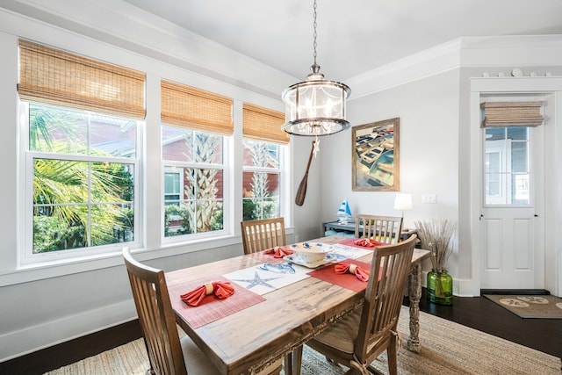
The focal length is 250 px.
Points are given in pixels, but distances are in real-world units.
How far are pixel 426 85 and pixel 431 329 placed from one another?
8.91 ft

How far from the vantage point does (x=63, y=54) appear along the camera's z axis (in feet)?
6.61

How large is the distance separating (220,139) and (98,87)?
4.29 ft

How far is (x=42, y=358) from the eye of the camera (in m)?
1.81

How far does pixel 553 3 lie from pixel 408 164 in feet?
6.08

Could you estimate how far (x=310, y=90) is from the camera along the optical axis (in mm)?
1538

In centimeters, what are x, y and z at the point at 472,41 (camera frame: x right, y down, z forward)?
(212, -161, 277)

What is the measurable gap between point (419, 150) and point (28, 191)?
3945mm

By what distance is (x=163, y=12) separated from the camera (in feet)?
7.47

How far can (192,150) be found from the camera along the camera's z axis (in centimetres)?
290

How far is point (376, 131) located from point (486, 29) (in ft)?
4.92

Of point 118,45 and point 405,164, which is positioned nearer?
point 118,45

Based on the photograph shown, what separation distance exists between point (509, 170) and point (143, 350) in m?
4.21

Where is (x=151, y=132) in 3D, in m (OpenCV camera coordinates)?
(-1.28, -0.55, 2.48)

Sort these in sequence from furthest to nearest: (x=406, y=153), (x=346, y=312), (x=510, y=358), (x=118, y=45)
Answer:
1. (x=406, y=153)
2. (x=118, y=45)
3. (x=510, y=358)
4. (x=346, y=312)

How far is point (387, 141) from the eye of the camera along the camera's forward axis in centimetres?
346

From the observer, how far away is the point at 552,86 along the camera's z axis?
2783 mm

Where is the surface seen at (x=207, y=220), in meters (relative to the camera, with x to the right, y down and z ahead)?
(-0.88, 0.40, 3.02)

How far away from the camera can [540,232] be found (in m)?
2.92

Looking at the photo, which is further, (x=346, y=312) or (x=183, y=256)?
(x=183, y=256)

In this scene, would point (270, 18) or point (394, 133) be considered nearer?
point (270, 18)

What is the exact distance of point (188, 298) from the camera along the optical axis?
1.16 meters

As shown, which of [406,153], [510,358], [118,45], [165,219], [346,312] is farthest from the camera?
[406,153]
